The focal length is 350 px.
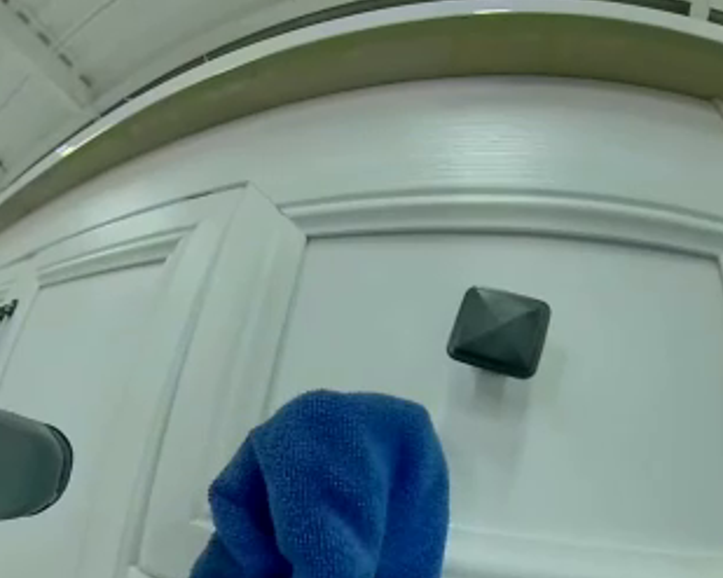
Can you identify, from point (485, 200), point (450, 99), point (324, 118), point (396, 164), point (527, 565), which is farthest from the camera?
point (324, 118)

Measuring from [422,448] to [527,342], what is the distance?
4.9 cm

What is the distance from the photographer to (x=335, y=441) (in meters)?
0.10

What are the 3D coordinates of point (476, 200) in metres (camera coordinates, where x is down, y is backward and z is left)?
(-0.042, -0.165, -0.051)

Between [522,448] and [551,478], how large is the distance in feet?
0.05

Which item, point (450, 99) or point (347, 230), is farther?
point (450, 99)

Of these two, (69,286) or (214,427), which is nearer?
(214,427)

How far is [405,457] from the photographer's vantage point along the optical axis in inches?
3.95

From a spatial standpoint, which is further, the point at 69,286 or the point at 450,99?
the point at 69,286

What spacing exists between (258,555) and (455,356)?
9.1cm

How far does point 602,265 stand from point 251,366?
6.12 inches

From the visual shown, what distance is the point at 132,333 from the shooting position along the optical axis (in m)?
0.19

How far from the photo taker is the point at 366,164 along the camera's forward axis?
20.0cm

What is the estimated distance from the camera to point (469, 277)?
0.15 m

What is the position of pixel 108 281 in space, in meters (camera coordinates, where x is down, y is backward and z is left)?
(-0.017, -0.233, 0.184)

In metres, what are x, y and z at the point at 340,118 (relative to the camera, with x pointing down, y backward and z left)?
(-0.115, -0.244, 0.012)

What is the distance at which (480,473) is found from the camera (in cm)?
10.7

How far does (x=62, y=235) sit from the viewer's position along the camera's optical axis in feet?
1.01

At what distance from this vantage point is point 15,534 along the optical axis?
0.437 ft

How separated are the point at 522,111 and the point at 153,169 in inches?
11.22

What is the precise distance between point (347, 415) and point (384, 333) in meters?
0.05

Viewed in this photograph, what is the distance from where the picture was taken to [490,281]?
14.9 cm

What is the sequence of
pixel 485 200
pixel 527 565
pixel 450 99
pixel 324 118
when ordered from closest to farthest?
pixel 527 565, pixel 485 200, pixel 450 99, pixel 324 118
